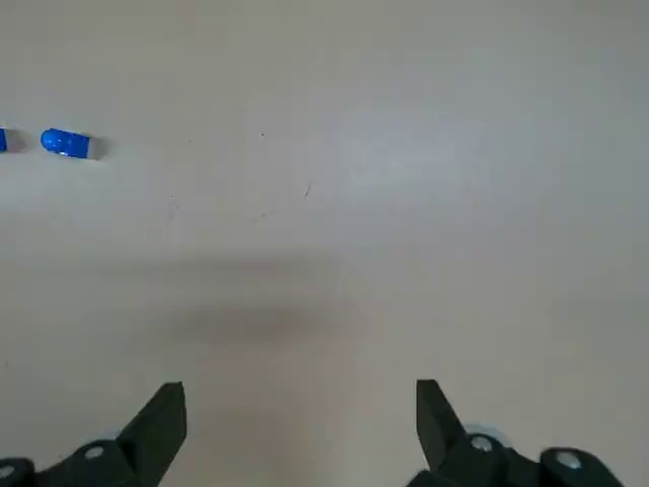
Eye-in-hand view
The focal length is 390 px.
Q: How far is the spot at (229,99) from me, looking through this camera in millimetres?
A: 542 millimeters.
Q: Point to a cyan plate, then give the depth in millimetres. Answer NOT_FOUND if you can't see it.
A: NOT_FOUND
